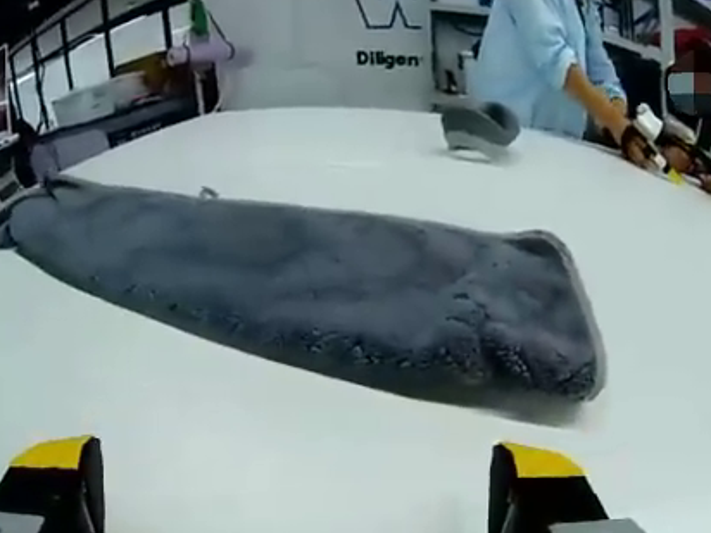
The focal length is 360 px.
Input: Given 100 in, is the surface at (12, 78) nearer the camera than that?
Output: No.
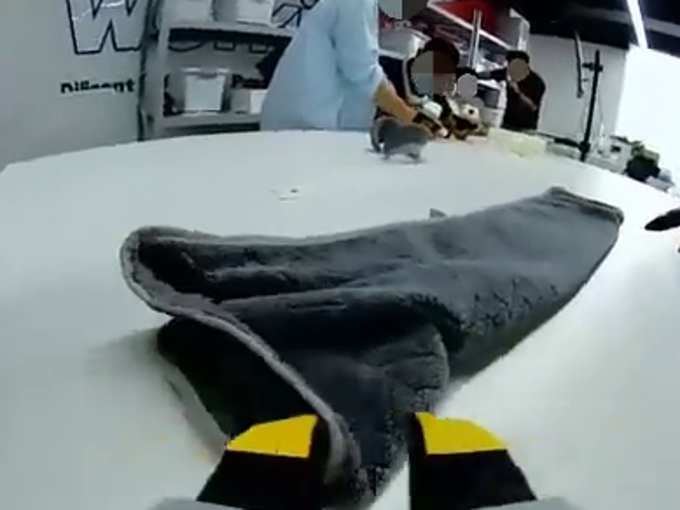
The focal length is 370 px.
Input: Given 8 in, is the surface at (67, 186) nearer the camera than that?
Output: No.
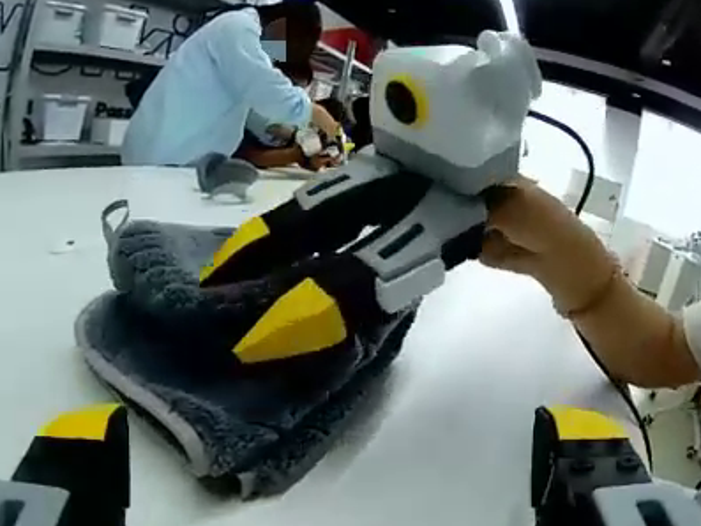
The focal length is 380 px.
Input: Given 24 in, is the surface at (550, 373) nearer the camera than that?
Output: Yes.
